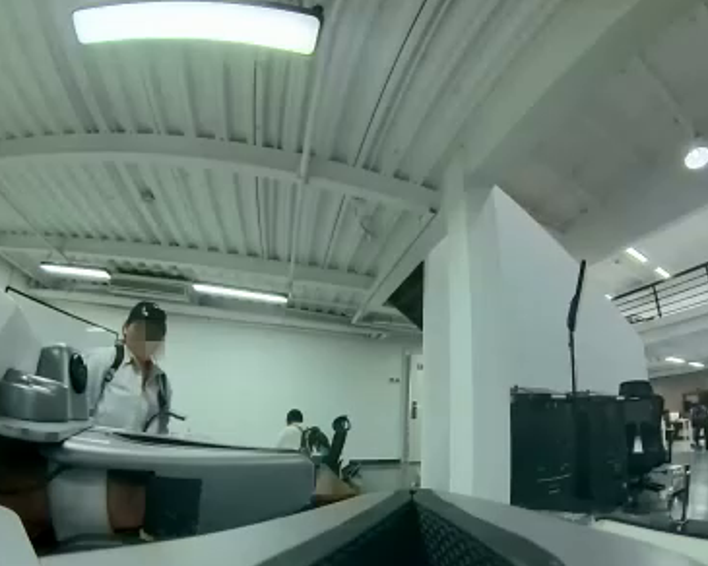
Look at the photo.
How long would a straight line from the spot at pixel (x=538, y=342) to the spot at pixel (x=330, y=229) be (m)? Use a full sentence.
The spot at pixel (x=538, y=342) and the spot at pixel (x=330, y=229) sit about 2.30 m from each other.
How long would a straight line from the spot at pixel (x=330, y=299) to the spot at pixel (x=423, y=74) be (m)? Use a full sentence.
The spot at pixel (x=330, y=299) and the spot at pixel (x=423, y=74) sit about 3.37 m from each other.
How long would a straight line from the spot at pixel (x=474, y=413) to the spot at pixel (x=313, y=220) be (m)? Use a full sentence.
The spot at pixel (x=474, y=413) and the spot at pixel (x=313, y=220) sit about 2.25 m from each other.
